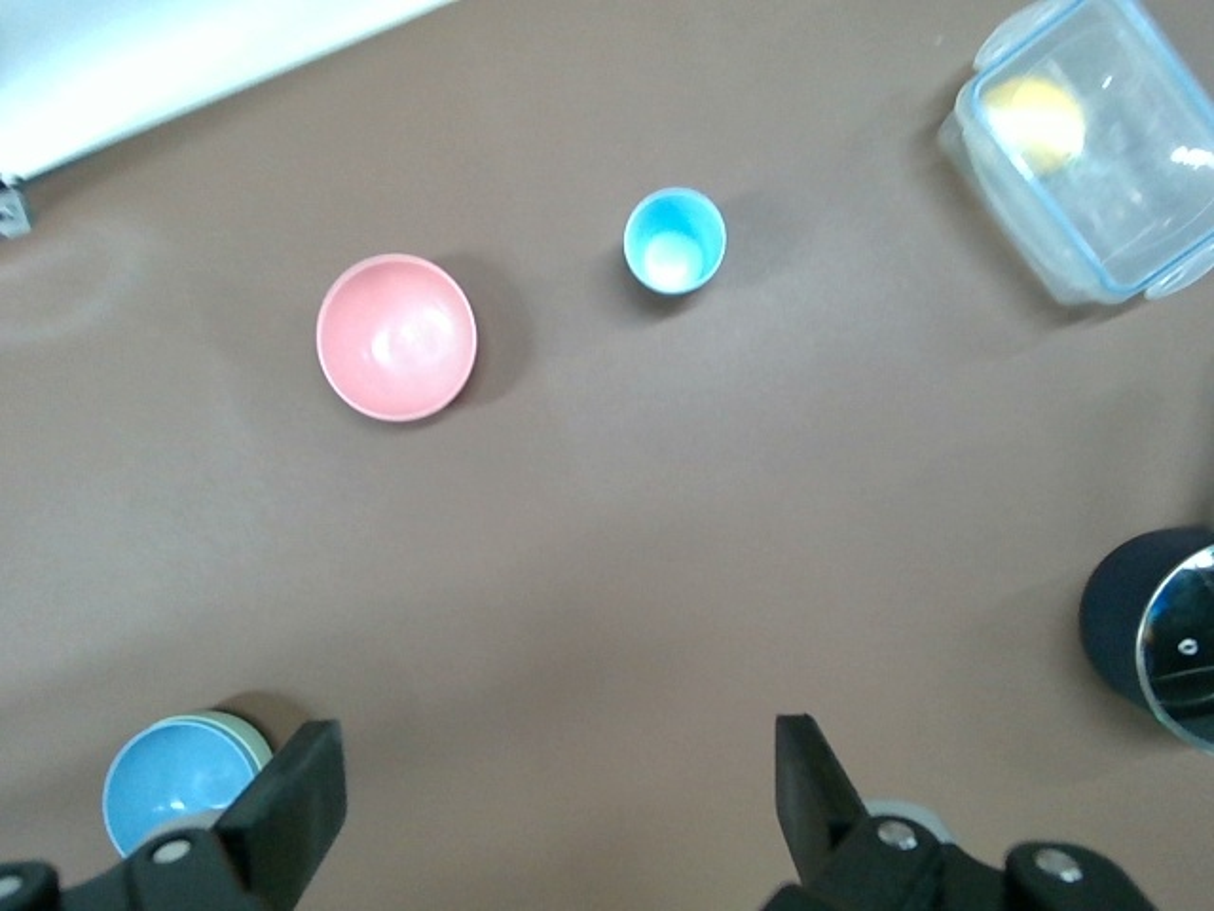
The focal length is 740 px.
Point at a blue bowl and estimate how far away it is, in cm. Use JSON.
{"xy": [676, 226], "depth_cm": 60.8}
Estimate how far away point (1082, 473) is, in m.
0.614
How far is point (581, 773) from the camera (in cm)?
66.5
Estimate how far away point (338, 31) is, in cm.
63.1
